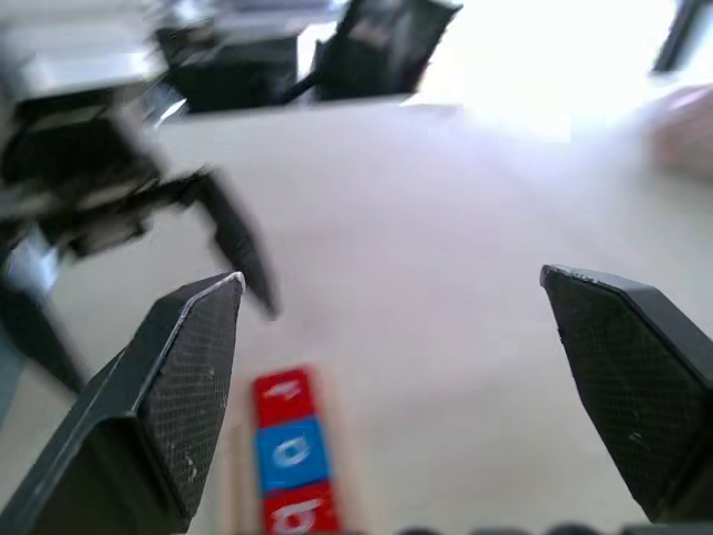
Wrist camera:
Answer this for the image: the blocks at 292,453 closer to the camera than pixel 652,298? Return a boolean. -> False
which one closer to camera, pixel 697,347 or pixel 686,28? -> Pixel 697,347.
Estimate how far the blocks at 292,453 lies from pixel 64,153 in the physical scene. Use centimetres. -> 15.4 cm.
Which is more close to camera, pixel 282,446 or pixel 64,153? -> Pixel 64,153.
